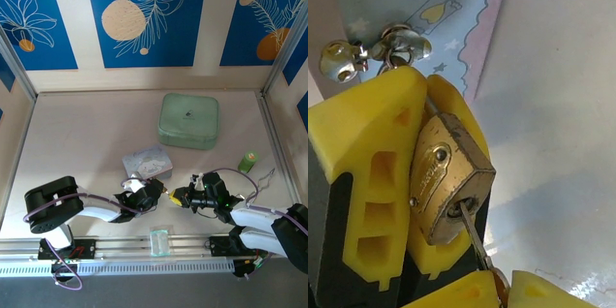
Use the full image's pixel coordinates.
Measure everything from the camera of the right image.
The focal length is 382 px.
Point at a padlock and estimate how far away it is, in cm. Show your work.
Location: (446, 180)
Opposite edges: (436, 245), (463, 126)
Size in the image = √((463 - 436)² + (245 - 126)²) = 122 px
Actual size ≈ 3.5 cm
Depth = focal length · actual size / size in the image = 382 · 3.5 / 122 = 11.0 cm
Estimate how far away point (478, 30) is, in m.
0.15
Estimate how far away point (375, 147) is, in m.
0.10
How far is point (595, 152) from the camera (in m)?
0.13
